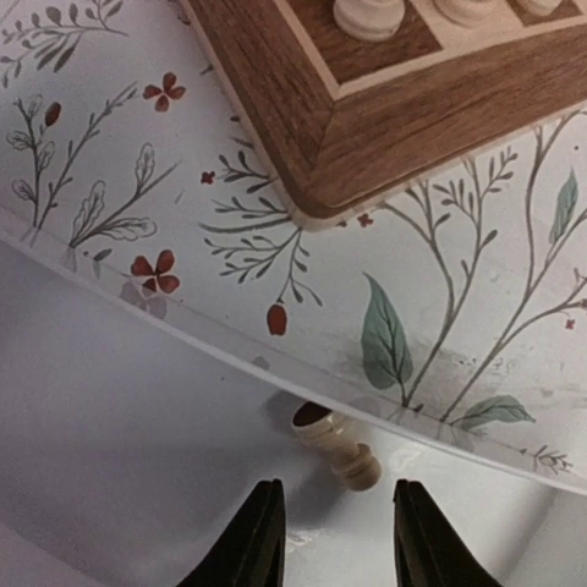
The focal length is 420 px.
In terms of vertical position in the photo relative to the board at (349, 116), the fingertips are further down.
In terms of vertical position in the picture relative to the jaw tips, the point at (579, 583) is further down.
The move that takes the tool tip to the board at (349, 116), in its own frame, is 2 mm to the right, 84 mm up and 35 mm forward.
